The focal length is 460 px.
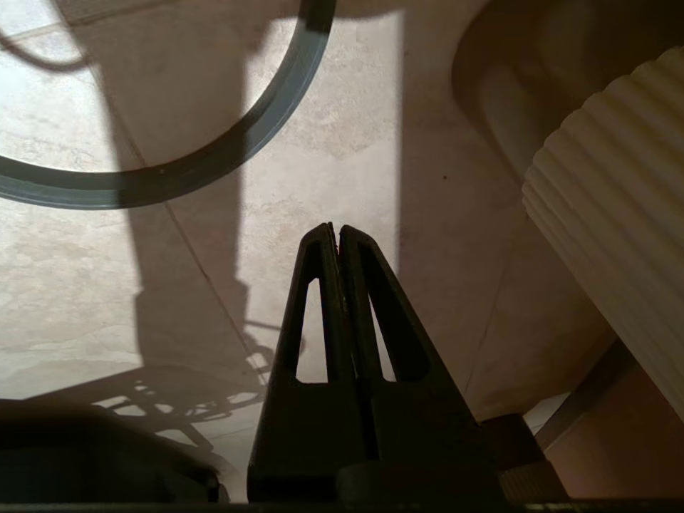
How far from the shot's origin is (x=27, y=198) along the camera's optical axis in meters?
0.276

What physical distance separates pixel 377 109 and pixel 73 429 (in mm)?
506

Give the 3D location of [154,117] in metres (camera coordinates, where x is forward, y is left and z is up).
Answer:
(0.273, 0.116, 0.086)

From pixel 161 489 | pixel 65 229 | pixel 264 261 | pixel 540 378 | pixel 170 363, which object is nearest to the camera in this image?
pixel 65 229

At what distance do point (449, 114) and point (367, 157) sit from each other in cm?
6.5

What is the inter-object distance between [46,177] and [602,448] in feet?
3.206

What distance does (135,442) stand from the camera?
581mm

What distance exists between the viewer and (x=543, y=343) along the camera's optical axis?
0.725 m

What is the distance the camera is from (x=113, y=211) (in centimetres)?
31.7

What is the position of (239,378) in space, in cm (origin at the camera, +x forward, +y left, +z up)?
(56.2, 12.9, -15.2)

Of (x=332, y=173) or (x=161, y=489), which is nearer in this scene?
(x=332, y=173)

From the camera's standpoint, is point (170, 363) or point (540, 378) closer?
point (170, 363)

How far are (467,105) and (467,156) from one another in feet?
0.196

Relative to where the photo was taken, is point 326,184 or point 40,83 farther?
point 326,184

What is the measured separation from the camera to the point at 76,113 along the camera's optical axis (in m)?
0.257

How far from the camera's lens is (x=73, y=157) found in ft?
0.911

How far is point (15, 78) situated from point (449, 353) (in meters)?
0.595

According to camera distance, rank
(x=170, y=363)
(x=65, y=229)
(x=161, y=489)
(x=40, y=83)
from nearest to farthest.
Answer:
(x=40, y=83), (x=65, y=229), (x=170, y=363), (x=161, y=489)

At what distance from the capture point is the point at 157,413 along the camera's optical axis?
22.61 inches

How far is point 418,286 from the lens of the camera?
19.91 inches

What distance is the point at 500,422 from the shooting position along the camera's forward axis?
3.124ft

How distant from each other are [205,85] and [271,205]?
112 mm

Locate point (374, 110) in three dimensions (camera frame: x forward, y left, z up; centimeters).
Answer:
(31.6, -2.1, 10.0)
